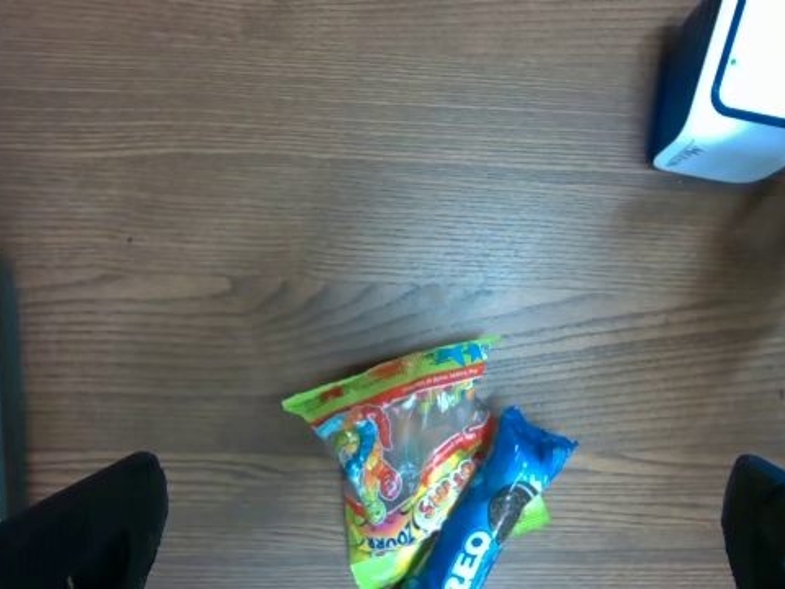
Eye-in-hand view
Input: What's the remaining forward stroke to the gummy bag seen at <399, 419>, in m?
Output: 0.191 m more.
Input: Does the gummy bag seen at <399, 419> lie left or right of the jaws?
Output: That's left.
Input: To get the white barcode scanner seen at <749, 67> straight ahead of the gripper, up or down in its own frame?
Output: Move up.
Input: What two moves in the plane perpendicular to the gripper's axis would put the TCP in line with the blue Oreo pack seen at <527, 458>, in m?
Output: Move 0.057 m to the right and 0.170 m down.
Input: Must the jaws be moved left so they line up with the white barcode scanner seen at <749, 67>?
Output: no
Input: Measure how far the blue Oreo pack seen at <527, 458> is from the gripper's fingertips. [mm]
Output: Estimated at 260 mm.
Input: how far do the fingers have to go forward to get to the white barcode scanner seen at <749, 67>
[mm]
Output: About 302 mm along the axis.
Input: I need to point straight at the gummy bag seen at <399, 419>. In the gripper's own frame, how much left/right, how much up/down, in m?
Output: In the gripper frame, pointing the fingers straight at the gummy bag seen at <399, 419> calls for a shift of 0.023 m to the left and 0.141 m down.
